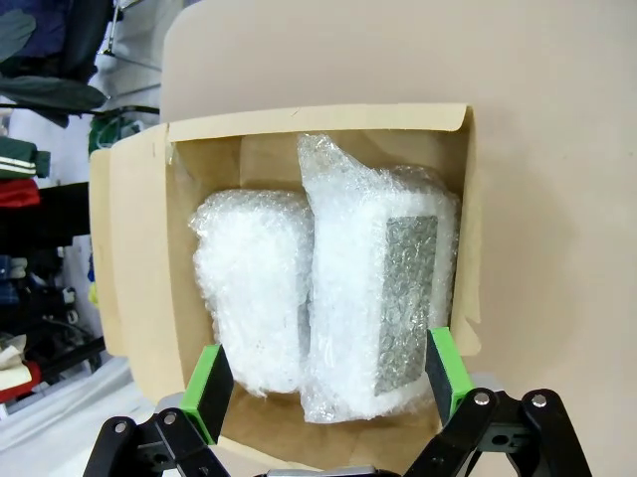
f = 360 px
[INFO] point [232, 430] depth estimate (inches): 9.8
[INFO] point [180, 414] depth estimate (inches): 3.8
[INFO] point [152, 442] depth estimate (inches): 3.5
